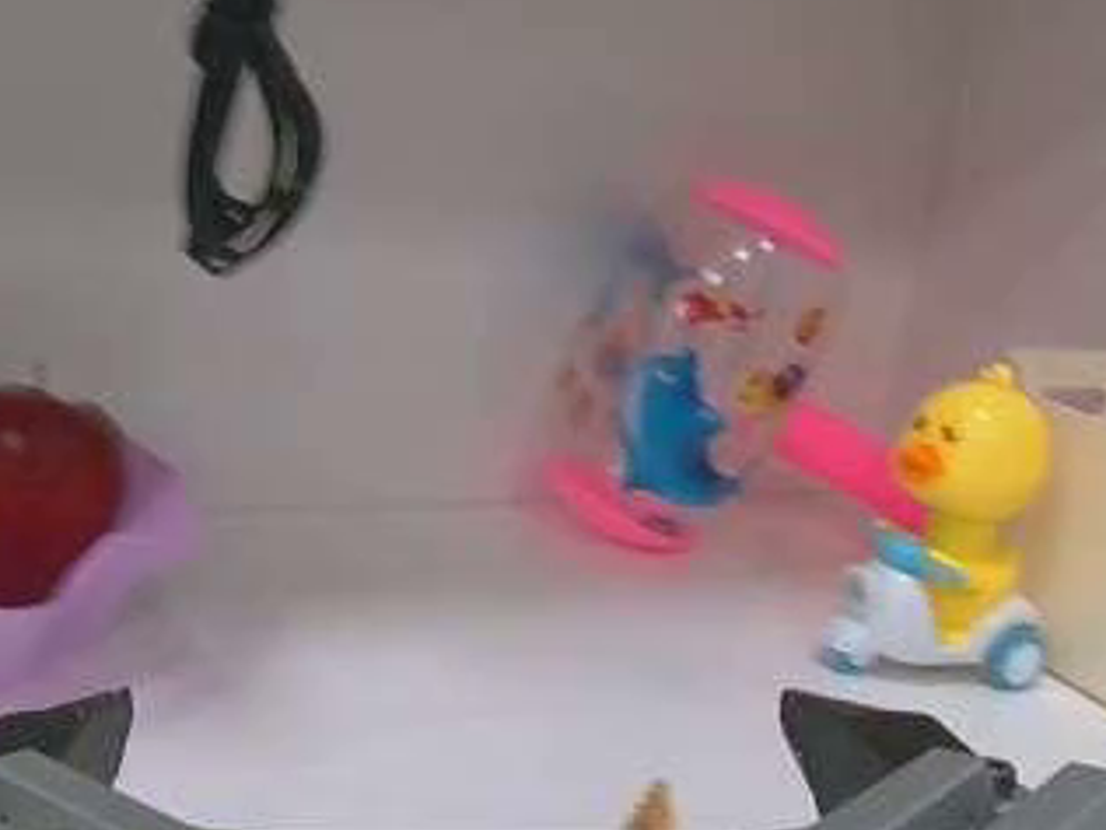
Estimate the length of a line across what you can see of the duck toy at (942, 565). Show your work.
Real size ≈ 11.1 cm
Opposite edges: (932, 666), (962, 384)
Size in pixels = √((962 − 932)² + (666 − 384)²) = 284 px
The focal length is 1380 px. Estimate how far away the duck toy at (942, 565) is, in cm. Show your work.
Depth = focal length × real size / size in pixels = 1380 × 11.1 / 284 = 53.9 cm
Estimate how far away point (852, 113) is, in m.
0.720
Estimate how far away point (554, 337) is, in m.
0.691
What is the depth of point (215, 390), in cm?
63.5
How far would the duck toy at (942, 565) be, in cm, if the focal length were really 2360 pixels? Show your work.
Depth = focal length × real size / size in pixels = 2360 × 11.1 / 284 = 92.2 cm
